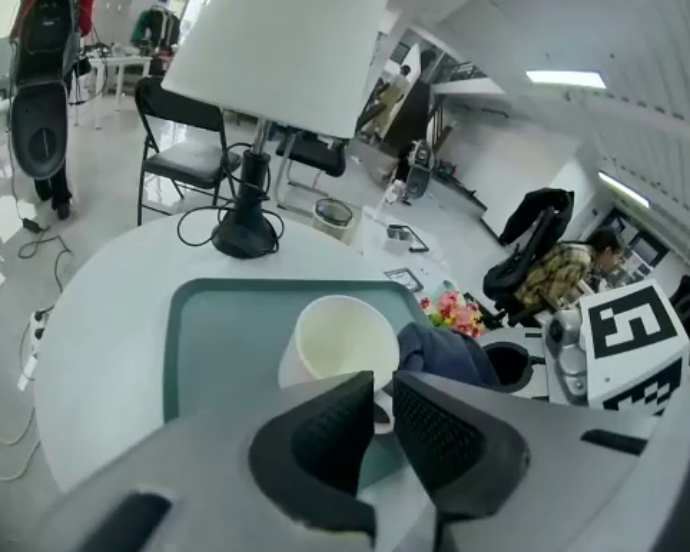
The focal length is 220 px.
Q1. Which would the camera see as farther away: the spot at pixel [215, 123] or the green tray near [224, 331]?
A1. The spot at pixel [215, 123].

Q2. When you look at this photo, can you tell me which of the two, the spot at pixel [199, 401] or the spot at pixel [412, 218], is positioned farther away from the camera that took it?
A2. The spot at pixel [412, 218] is the farther one.

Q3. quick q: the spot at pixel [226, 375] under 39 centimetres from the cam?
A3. yes

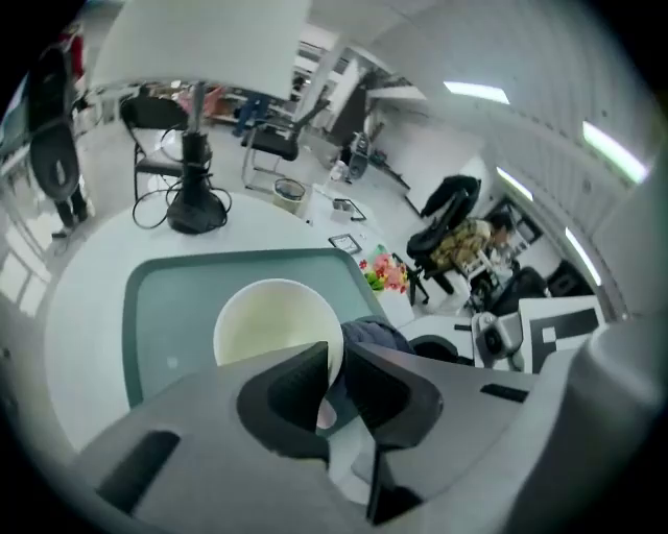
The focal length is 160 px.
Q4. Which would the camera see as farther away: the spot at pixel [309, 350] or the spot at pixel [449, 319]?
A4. The spot at pixel [449, 319].

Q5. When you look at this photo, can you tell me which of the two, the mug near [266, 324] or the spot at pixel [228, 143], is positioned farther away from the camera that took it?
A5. The spot at pixel [228, 143] is the farther one.

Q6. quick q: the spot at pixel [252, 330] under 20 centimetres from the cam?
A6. yes

